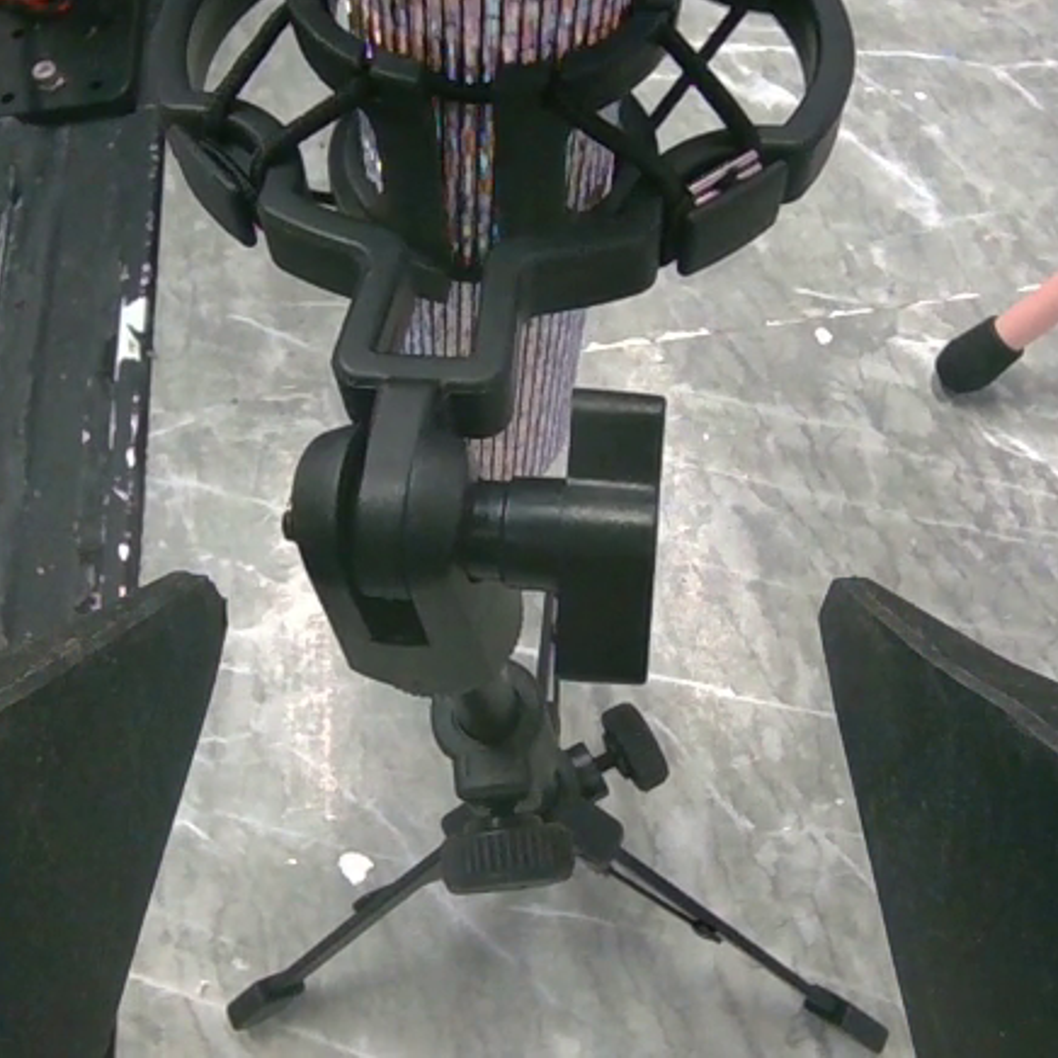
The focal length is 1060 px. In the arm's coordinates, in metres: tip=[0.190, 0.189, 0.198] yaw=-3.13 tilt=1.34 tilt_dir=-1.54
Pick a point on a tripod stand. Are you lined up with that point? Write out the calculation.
Tripod stand: pixel (430, 542)
Going straight down, the gripper lands at: (512, 603)
Error right in the image ≈ -0.003 m
Error up in the image ≈ -0.010 m, ignoring height (the point only appears above the landing spot because of the viewpoint)
Image right, in the arm's axes = (cos(yaw), sin(yaw)) = (cos(-3.13), sin(-3.13)) = (-1.000, -0.012)
Image up, in the arm's axes = (-sin(yaw), cos(yaw)) = (0.012, -1.000)
Move = error right * image right + error up * image up = -0.003 * (-1.000, -0.012) + (-0.010) * (0.012, -1.000) = (0.003, 0.010) m
New position = tip + move = (0.190, 0.189) + (0.003, 0.010) = (0.193, 0.199) m
Distance to move = sqrt(0.003^2 + 0.010^2) = 0.010 m
Lined up (within 0.02 m)? 0.010 < 0.02, so yes
